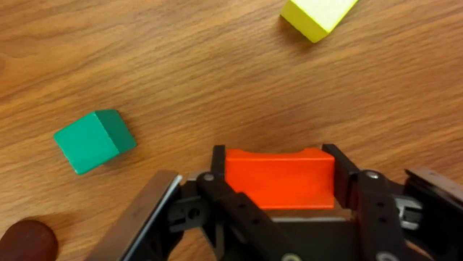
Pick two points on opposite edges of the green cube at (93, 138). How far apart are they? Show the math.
Actual span ≈ 2.8 cm
Edges: (81, 117), (107, 161)
Span in the image = √((107 - 81)² + (161 - 117)²) = 51 px
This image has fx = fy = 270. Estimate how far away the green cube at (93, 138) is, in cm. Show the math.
Distance = focal length · actual span / span in the image = 270 · 2.8 / 51 = 14.8 cm
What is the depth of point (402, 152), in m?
0.175
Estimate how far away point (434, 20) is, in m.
0.164
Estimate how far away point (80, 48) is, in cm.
17.7
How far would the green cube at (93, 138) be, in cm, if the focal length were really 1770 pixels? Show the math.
Distance = focal length · actual span / span in the image = 1770 · 2.8 / 51 = 97.2 cm
